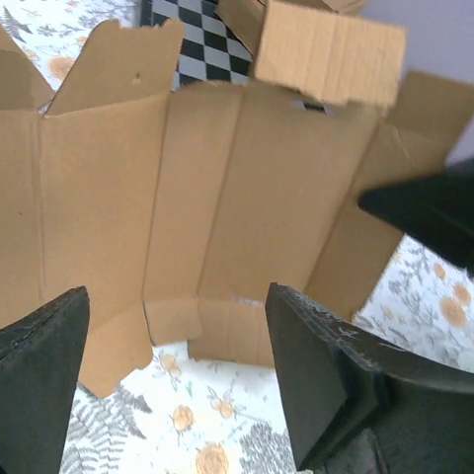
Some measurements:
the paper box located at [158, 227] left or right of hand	Left
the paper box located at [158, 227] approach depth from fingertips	13.1 centimetres
